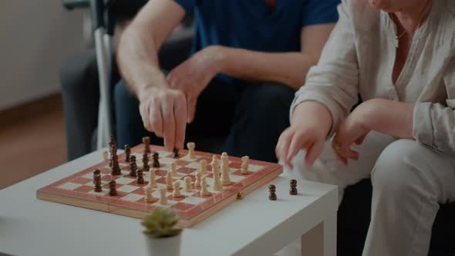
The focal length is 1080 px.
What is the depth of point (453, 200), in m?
2.20
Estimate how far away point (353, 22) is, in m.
2.36
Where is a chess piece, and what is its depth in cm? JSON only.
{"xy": [115, 161], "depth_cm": 220.8}
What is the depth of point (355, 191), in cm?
241.3
